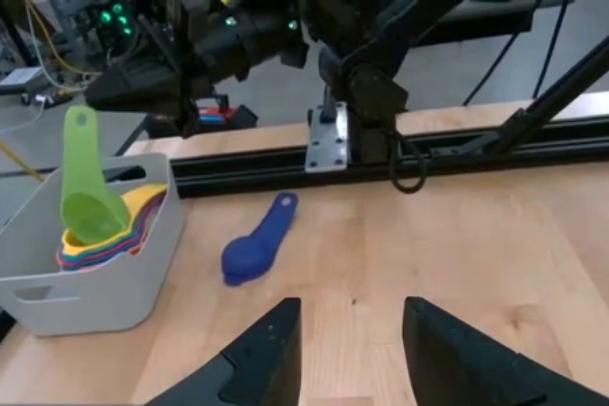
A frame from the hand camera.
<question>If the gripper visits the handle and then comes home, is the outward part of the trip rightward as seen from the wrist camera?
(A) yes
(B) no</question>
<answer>(B)</answer>
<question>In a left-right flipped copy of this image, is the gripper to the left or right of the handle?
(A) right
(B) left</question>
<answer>(B)</answer>
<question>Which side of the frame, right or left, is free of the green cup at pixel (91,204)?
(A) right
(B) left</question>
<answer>(A)</answer>
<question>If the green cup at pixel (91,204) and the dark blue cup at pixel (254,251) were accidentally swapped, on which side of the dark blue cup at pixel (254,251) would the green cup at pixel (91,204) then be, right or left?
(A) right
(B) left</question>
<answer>(A)</answer>
